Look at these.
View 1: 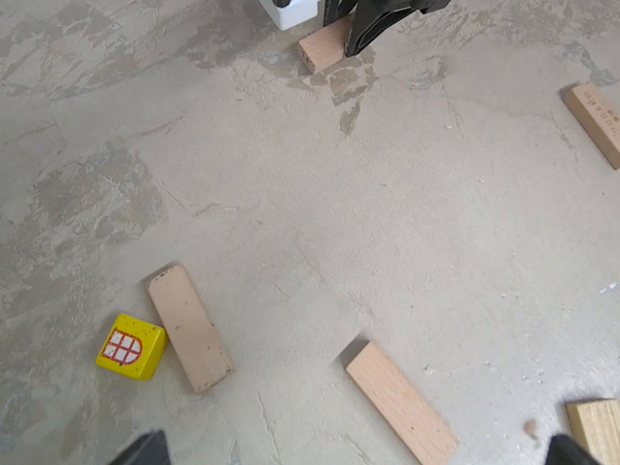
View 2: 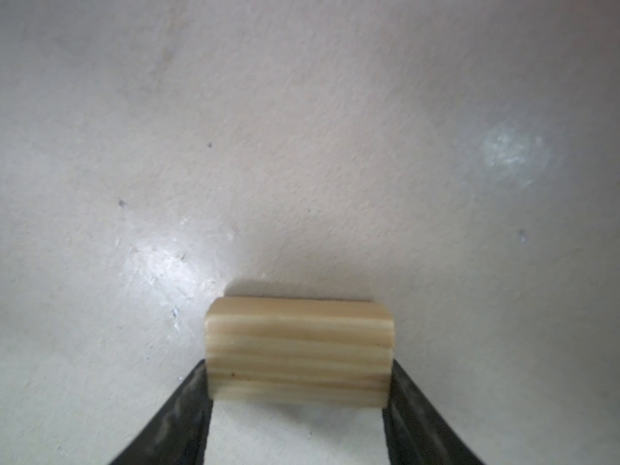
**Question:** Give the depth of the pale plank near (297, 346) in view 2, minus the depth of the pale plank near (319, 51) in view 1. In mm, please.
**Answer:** -247 millimetres

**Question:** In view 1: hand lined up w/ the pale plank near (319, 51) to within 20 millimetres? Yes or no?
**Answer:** no

